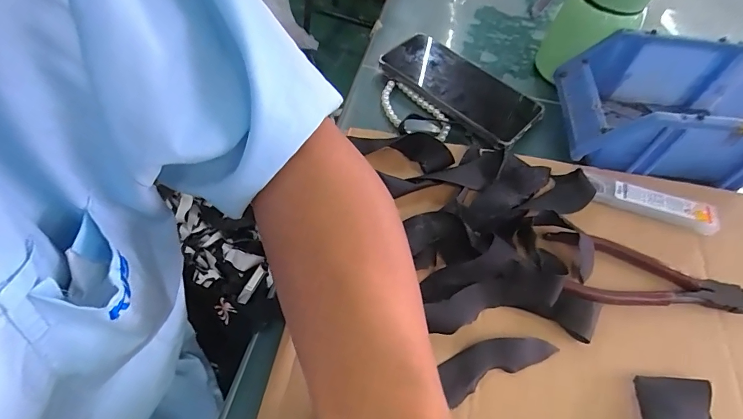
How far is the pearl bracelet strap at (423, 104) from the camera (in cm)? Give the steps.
Edges: (381, 92), (447, 136)
Actual size across the view ≈ 7.8 cm
Size in the image = √((447 − 381)² + (136 − 92)²) = 79 px
Focal length ≈ 390 px
Distance = focal length × actual size ÷ size in the image = 390 × 7.8 ÷ 79 = 38.5 cm
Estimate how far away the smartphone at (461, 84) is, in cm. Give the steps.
Edges: (390, 50), (526, 131)
Actual size across the view ≈ 16.0 cm
Size in the image = √((526 − 390)² + (131 − 50)²) = 158 px
Distance = focal length × actual size ÷ size in the image = 390 × 16.0 ÷ 158 = 39.5 cm
